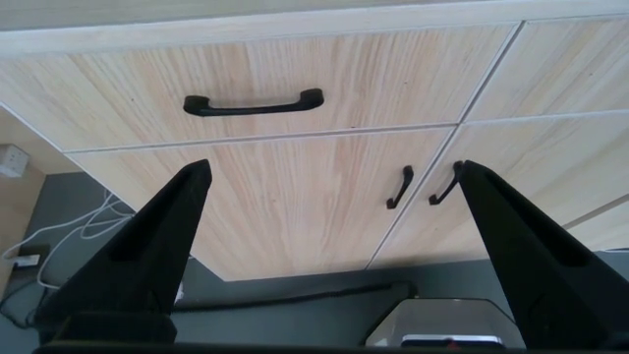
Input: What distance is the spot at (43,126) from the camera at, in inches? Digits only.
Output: 12.1
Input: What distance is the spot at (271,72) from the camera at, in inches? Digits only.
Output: 10.9
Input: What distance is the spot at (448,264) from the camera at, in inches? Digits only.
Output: 40.3
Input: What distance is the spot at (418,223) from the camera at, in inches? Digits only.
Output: 25.8
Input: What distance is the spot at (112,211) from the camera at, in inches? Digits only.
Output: 41.9
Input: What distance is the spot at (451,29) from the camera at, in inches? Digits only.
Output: 10.2
